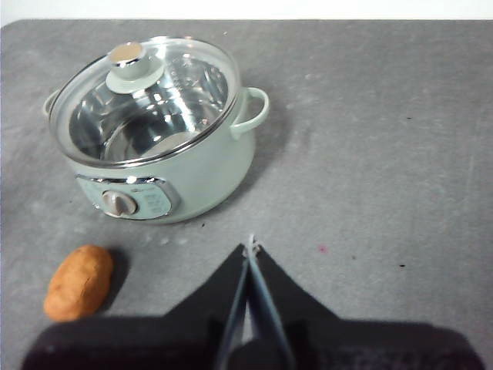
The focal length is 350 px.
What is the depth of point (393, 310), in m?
0.365
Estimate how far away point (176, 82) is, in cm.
48.9
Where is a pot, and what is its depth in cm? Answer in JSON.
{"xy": [151, 125], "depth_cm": 53.2}
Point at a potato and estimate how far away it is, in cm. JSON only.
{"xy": [79, 284], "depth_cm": 38.2}
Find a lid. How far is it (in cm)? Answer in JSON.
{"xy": [151, 98], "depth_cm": 50.3}
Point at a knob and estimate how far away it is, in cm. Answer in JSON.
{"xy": [120, 204], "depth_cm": 39.2}
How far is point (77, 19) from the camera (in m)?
0.884
